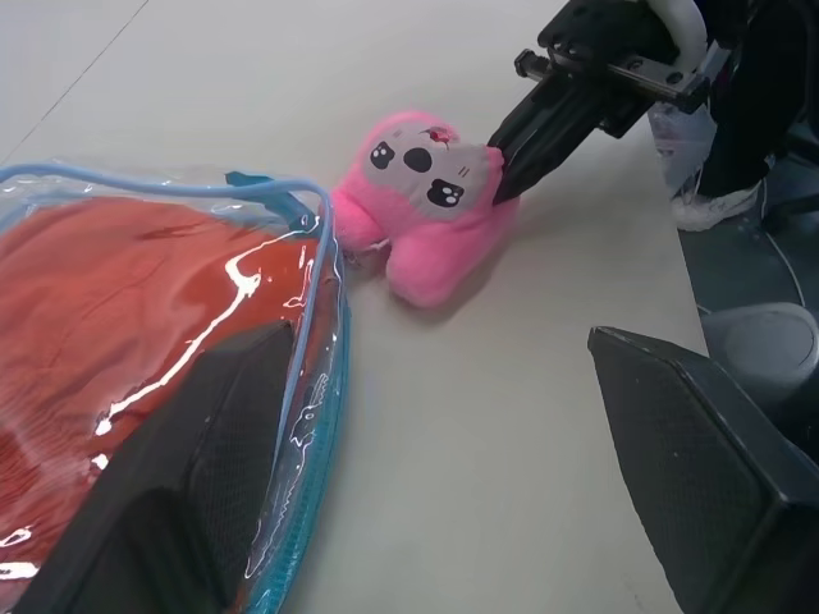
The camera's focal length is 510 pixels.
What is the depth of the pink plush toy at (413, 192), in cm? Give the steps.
Real size ≈ 8.3 cm
Endpoints: (363, 148), (485, 255)
Size in pixels = sqrt((485 - 363)^2 + (255 - 148)^2) = 162 px
Distance from the camera = focal length * real size / size in pixels = 510 * 8.3 / 162 = 26.1 cm
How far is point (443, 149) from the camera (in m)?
0.242
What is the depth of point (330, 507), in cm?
20.2
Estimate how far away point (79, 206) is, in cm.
26.2
